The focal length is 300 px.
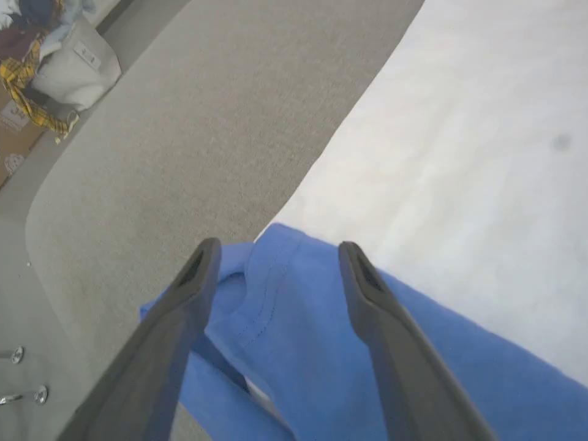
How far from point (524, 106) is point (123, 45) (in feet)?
5.676

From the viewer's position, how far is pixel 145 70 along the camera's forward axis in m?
0.388

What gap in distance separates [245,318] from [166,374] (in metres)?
0.091

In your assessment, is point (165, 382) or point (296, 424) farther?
point (296, 424)

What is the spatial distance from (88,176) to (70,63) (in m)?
1.129

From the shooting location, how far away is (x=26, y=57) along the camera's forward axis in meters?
0.964

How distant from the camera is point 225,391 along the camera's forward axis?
0.138 metres

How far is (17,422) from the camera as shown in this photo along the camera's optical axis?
28.76 inches

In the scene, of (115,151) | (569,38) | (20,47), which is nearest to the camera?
(569,38)

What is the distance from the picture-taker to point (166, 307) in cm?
6.9

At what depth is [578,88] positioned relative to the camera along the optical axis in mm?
166

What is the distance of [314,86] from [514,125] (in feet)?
0.449

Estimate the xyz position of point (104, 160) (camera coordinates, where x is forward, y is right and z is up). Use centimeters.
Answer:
(32.2, -21.5, 6.8)

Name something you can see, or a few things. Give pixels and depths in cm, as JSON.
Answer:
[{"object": "garment", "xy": [292, 319], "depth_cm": 13.9}, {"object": "table", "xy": [194, 123], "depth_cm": 28.4}]

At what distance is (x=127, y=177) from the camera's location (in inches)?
11.42

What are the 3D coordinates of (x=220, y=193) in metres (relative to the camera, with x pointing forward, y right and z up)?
(0.232, -0.058, 0.021)

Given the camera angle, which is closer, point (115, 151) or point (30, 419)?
point (115, 151)

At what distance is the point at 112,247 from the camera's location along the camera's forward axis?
25.7 centimetres
